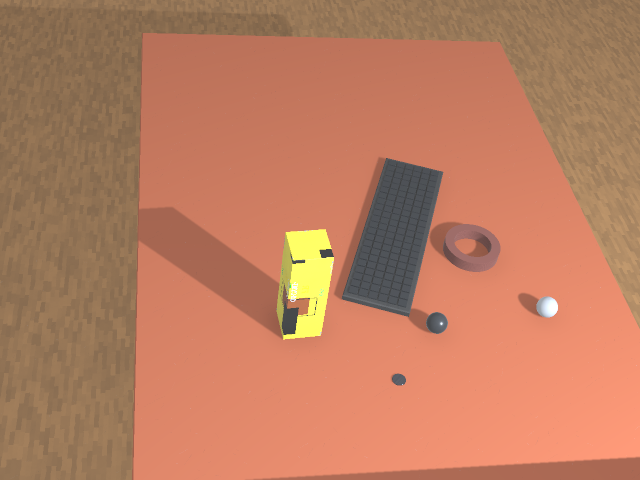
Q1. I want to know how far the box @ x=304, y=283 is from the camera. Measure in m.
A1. 1.50m

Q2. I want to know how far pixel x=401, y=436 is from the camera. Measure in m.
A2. 1.48m

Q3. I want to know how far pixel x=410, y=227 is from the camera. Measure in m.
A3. 1.82m

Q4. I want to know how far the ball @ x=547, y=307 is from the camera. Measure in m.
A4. 1.68m

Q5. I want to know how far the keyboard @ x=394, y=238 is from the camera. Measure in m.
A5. 1.79m

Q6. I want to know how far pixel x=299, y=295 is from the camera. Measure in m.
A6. 1.52m

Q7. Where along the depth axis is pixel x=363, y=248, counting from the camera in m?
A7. 1.76m

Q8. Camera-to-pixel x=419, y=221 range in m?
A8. 1.83m

